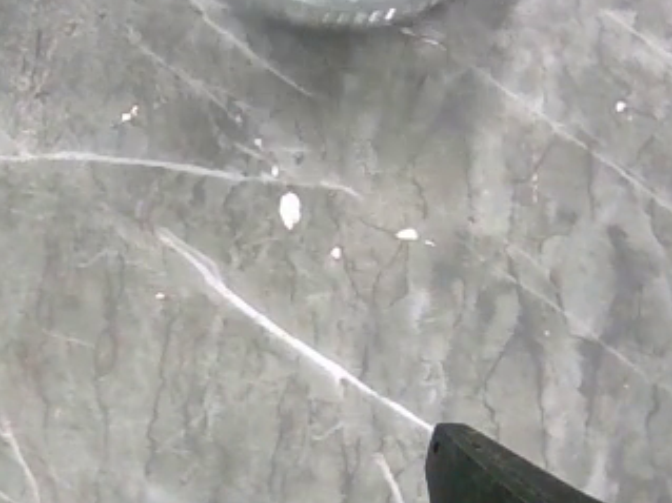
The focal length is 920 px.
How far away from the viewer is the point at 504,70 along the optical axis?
233 mm

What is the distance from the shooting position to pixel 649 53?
0.236m

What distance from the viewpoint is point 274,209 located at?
22.7cm

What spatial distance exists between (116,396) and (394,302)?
0.236ft

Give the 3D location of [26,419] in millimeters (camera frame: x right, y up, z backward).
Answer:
(-77, -42, -218)

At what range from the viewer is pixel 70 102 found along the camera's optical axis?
8.91 inches

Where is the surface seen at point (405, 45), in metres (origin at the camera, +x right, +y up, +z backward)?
(0.016, 0.050, -0.233)

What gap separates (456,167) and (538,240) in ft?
0.086

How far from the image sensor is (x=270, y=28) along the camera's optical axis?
0.758 feet

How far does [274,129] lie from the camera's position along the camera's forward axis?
0.229 m

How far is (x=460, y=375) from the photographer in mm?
225

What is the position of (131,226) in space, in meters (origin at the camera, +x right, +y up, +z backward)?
(-0.051, 0.006, -0.224)

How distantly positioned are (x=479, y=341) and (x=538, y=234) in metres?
0.029

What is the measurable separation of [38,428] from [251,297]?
0.205ft

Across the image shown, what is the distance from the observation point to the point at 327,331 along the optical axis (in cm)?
22.4

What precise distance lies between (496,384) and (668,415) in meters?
0.041

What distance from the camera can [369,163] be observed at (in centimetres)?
22.9

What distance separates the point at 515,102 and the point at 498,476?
0.135 metres
